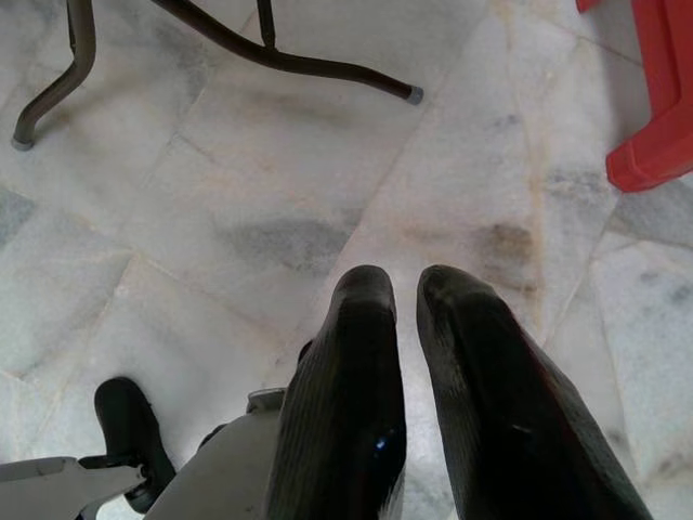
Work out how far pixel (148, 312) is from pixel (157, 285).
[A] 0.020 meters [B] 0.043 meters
[B]
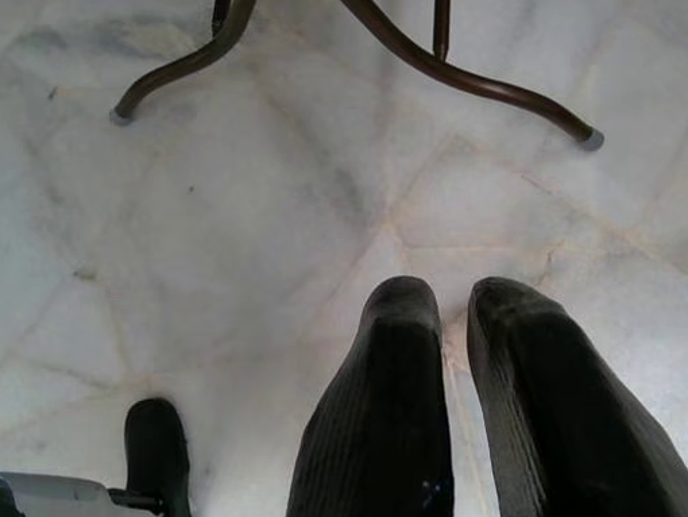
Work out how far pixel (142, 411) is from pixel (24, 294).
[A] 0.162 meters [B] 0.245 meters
[B]
